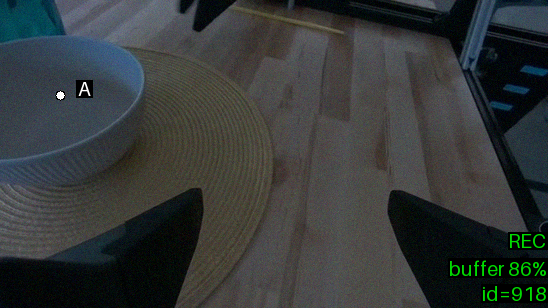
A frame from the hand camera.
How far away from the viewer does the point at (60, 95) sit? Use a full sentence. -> In camera coordinates, the point at (60, 95) has a depth of 26.1 centimeters.
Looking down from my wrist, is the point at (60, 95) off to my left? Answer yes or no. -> yes
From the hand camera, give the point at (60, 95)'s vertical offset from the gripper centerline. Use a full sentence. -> Relative to where the jaws point in the wrist view, the point at (60, 95) is 2.2 centimeters up.
